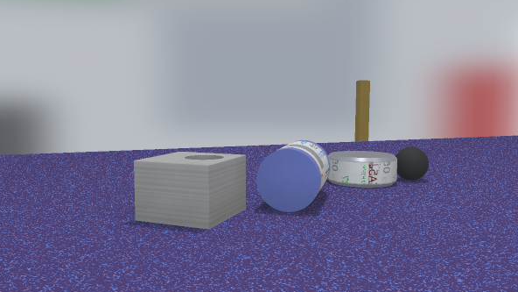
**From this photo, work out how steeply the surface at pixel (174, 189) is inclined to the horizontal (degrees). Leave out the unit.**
90

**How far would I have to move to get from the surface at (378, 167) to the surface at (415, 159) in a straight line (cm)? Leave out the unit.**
6.6

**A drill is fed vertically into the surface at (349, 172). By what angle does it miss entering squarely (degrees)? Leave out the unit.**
90

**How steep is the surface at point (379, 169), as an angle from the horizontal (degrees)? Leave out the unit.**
90

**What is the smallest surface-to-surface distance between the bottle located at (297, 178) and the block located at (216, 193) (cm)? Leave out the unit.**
1.0

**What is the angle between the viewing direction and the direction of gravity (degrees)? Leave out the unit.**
84

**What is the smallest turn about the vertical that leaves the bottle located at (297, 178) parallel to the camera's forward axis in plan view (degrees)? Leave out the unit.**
14

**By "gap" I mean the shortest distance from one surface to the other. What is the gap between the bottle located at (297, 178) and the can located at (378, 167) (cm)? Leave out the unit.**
1.9

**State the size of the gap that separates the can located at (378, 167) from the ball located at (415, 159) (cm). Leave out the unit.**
0.5

